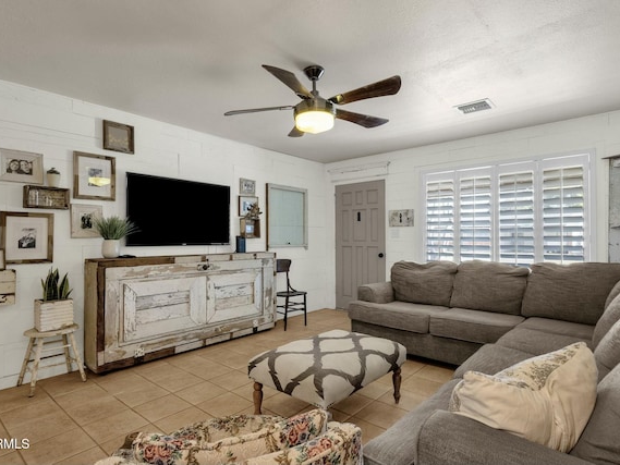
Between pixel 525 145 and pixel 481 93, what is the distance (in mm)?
1457

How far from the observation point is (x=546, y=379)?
3.52 ft

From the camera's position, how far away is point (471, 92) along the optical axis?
3.17 meters

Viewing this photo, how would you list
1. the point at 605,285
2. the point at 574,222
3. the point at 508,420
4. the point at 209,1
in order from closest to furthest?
the point at 508,420
the point at 209,1
the point at 605,285
the point at 574,222

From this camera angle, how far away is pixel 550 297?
3.21 m

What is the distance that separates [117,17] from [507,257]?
4.52m

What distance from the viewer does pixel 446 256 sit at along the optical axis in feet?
15.6

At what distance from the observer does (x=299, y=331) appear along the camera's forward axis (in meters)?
4.54

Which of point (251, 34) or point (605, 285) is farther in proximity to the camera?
point (605, 285)

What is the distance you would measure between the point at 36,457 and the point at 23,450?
0.16m

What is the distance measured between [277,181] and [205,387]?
321 cm

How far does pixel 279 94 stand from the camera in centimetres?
312

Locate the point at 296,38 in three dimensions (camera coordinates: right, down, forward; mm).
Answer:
(-89, -1283, 2282)

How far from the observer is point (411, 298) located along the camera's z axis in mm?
3977

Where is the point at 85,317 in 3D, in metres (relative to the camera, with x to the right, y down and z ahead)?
(-2.13, 0.81, 3.21)

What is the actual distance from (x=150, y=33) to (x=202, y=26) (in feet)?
1.16

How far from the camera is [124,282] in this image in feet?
10.4

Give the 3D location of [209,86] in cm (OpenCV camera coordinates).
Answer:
(-87, -127, 297)

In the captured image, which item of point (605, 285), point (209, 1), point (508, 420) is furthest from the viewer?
point (605, 285)

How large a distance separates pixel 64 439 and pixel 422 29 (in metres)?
3.40

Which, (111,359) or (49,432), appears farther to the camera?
(111,359)

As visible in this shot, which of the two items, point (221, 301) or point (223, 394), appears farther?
point (221, 301)

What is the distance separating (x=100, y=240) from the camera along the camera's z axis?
133 inches
